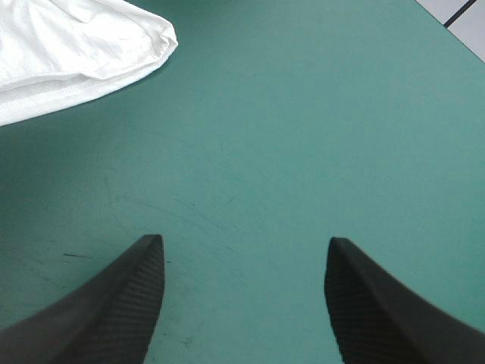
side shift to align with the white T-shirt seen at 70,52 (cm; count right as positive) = -16.2
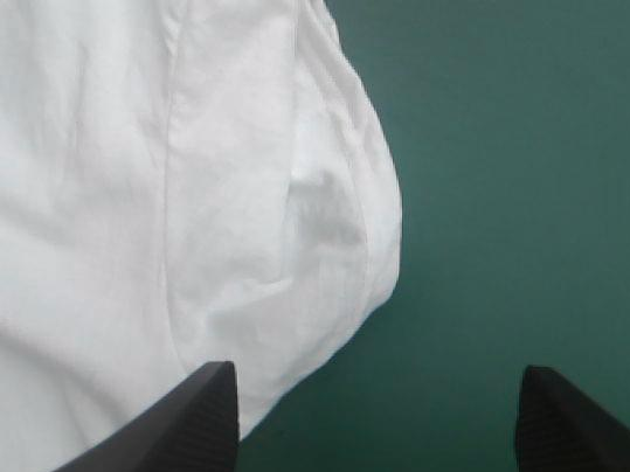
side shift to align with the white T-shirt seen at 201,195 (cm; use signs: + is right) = -6.9
